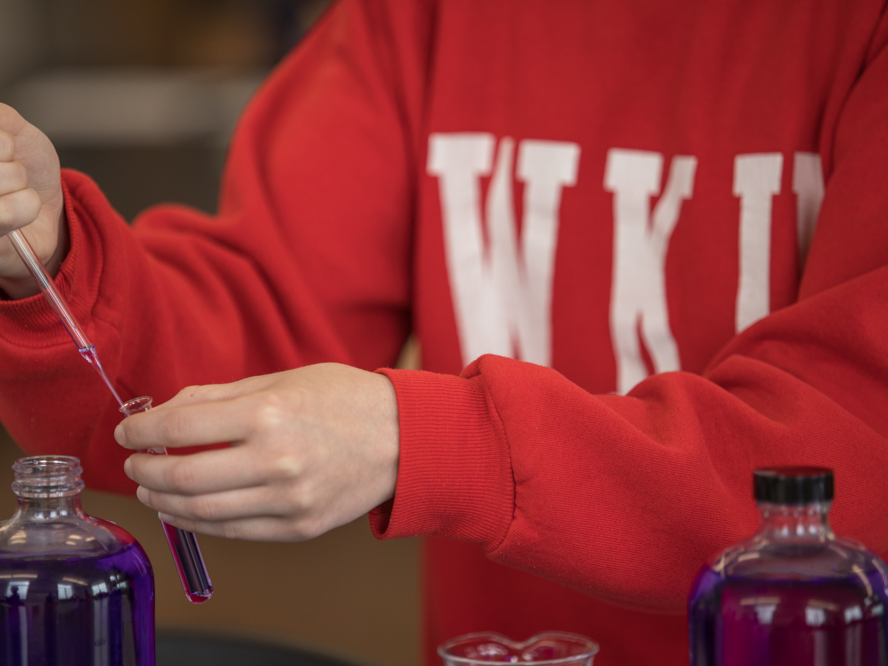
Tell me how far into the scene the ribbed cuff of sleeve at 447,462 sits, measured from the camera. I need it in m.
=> 0.883
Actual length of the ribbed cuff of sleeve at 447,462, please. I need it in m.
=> 0.088
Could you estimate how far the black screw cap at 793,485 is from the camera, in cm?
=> 79.4
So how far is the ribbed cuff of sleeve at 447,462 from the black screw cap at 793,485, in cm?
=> 18.4
